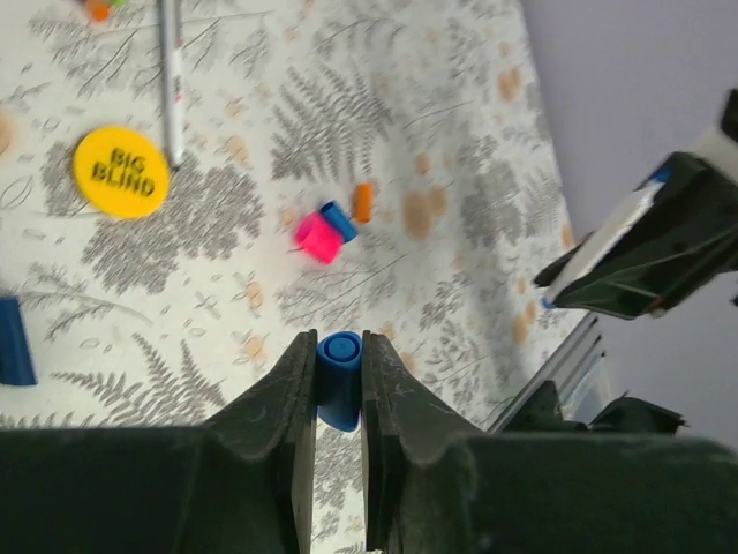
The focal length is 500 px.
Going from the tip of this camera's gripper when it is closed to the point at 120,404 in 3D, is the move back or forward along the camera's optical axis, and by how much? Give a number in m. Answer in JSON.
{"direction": "forward", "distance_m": 0.104}

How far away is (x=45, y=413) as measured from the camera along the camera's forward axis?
0.747 ft

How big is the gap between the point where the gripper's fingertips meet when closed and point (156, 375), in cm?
16.7

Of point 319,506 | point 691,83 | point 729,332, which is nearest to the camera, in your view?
point 319,506

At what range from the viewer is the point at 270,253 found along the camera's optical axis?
0.336 m

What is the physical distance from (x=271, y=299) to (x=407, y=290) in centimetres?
14.9

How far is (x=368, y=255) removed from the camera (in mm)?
409

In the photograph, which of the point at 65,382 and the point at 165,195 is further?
the point at 165,195

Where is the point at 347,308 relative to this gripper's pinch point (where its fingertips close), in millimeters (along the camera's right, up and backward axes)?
(-10, -4, -236)

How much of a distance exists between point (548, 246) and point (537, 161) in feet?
0.386

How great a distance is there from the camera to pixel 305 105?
37.4 centimetres

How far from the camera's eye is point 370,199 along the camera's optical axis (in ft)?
1.325

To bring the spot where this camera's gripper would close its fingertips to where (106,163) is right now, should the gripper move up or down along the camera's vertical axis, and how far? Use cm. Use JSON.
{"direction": "up", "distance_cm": 8.0}

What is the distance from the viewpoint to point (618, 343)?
0.787 metres

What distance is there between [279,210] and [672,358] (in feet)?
2.206

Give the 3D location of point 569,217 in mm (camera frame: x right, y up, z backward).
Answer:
(300, 89, -754)

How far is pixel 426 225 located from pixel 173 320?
26.7cm

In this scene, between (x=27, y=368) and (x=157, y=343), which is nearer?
(x=27, y=368)

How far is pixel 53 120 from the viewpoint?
0.244 metres

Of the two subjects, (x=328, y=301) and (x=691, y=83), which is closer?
(x=328, y=301)

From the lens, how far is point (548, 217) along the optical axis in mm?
692

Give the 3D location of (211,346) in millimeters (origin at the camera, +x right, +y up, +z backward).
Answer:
(-95, -42, -296)

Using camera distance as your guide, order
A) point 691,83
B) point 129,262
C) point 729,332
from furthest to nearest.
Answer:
point 729,332
point 691,83
point 129,262

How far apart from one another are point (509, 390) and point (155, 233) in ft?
1.400

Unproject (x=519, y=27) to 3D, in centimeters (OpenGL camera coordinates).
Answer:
(20.7, 34.4, -68.8)

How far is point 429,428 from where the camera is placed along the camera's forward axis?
77mm

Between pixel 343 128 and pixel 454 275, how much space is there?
0.619 ft
